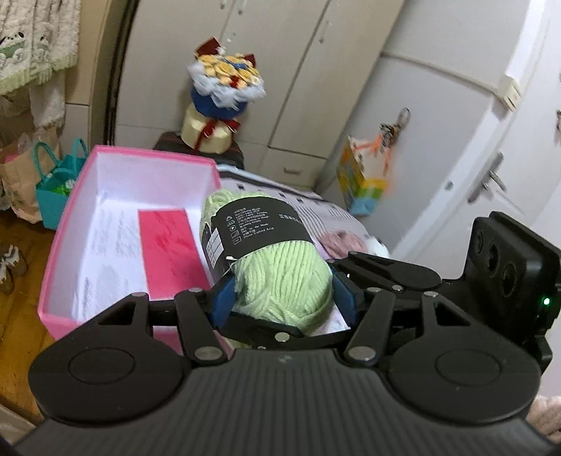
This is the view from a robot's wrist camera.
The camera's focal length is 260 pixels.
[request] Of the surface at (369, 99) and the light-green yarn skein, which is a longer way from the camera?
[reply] surface at (369, 99)
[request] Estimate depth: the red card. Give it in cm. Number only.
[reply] 37.9
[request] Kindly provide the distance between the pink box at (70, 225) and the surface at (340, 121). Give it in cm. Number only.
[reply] 122.9
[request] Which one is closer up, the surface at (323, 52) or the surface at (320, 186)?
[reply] surface at (323, 52)
